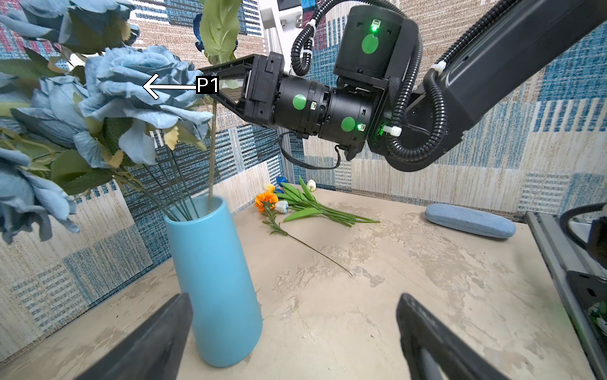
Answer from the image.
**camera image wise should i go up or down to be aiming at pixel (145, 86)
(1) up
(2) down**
1

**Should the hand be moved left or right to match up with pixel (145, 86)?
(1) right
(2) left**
2

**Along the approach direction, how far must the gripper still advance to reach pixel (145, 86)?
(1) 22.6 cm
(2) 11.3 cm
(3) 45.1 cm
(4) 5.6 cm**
2

